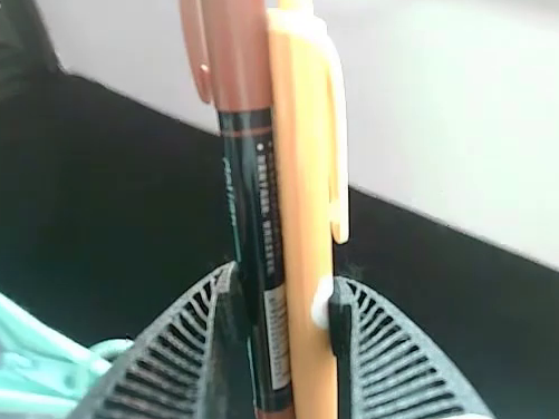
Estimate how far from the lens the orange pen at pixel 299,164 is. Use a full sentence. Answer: Relative to the camera, the orange pen at pixel 299,164 sits at a depth of 4.4 in.
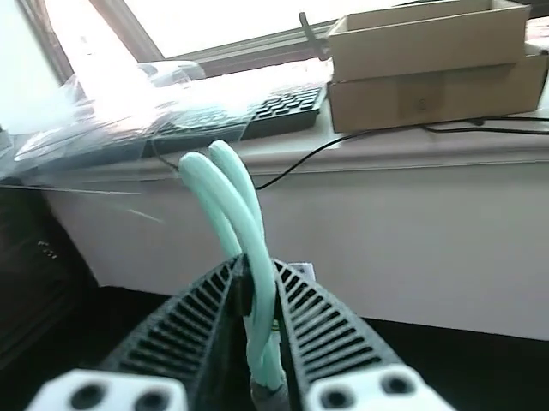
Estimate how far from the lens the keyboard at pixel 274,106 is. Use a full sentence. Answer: Relative to the camera, the keyboard at pixel 274,106 sits at a depth of 17.1 in.
